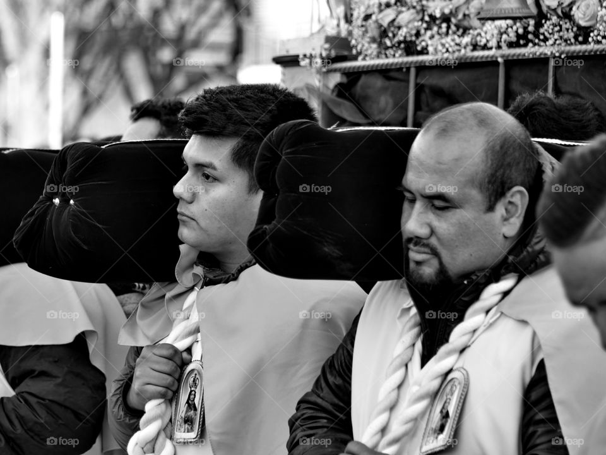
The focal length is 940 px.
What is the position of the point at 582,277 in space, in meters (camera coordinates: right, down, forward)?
(0.42, 0.08, 1.41)

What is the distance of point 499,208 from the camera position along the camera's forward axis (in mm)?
1946

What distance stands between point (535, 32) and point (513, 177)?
228 centimetres

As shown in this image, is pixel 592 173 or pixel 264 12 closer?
pixel 592 173

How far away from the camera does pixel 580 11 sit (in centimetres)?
377

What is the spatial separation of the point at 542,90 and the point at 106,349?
2103 millimetres

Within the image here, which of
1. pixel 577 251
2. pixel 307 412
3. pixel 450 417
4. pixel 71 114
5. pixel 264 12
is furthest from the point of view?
pixel 71 114

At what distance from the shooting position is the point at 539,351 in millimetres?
1864

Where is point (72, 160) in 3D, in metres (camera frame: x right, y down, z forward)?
(-0.66, -0.19, 2.70)

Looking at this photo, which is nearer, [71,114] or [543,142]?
[543,142]

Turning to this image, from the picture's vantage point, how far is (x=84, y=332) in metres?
3.10

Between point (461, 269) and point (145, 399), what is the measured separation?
106cm

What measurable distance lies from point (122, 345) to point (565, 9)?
88.0 inches

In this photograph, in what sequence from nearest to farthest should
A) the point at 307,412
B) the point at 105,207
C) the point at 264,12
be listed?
the point at 307,412
the point at 105,207
the point at 264,12

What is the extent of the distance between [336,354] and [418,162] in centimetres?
55

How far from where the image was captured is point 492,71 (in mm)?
4250

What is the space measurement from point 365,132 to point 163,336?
1.01 metres

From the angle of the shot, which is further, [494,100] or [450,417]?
[494,100]

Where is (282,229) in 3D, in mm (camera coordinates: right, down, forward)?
(-47, 5, 2162)

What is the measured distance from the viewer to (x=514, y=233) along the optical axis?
196cm

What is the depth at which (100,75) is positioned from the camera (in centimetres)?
1264

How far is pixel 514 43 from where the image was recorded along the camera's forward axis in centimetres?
415

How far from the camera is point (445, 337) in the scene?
2025 millimetres
